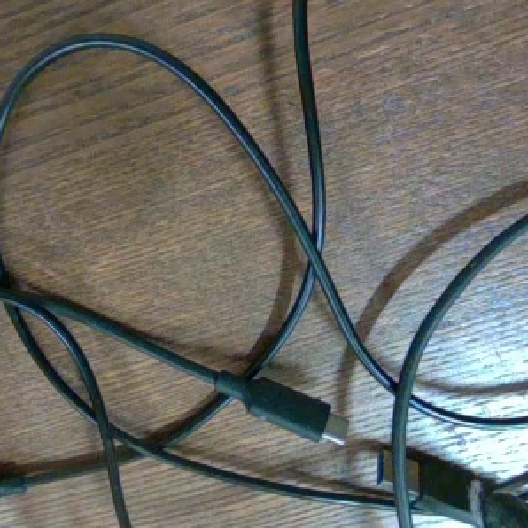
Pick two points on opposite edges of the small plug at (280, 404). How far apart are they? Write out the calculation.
Real size ≈ 4.6 cm
Edges: (216, 378), (345, 432)
Apparent size = sqrt((345 - 216)^2 + (432 - 378)^2) = 140 px
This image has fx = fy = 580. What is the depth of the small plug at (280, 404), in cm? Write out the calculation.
Distance from the camera = focal length * real size / apparent size = 580 * 4.6 / 140 = 19.1 cm
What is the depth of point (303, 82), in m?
0.15
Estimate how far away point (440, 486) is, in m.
0.19
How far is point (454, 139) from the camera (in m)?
0.16
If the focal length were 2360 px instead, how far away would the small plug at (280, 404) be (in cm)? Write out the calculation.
Distance from the camera = focal length * real size / apparent size = 2360 * 4.6 / 140 = 77.5 cm
